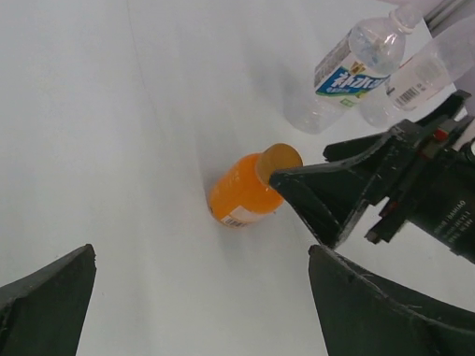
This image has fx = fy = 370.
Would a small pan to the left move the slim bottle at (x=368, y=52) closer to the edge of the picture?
Yes
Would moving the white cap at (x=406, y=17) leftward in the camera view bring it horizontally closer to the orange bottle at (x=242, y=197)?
Yes
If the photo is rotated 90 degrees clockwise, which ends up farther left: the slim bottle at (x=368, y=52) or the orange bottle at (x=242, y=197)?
The orange bottle
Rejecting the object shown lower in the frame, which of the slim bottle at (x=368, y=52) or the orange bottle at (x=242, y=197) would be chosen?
The slim bottle
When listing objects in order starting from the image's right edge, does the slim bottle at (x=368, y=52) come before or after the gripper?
Before
